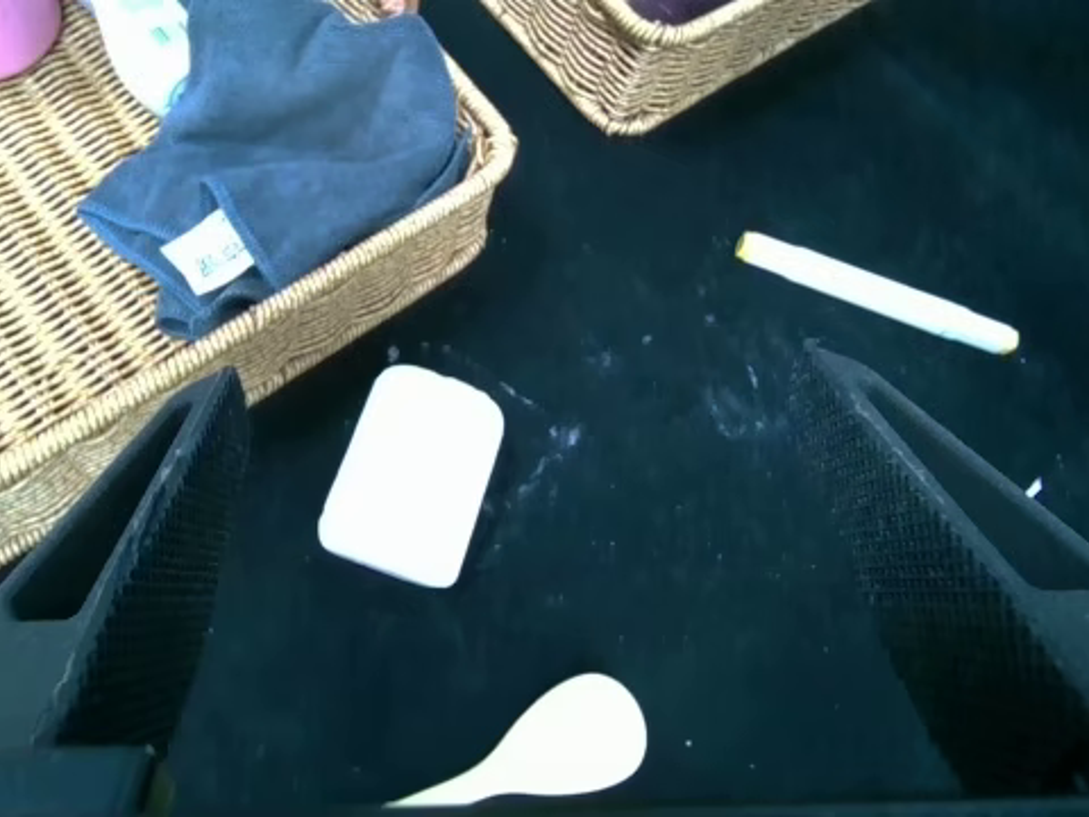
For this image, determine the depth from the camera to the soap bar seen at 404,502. Somewhere near 29.5 centimetres.
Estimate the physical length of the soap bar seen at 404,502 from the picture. I'd say 8.4 centimetres.
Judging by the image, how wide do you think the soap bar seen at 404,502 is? 5.7 centimetres wide.
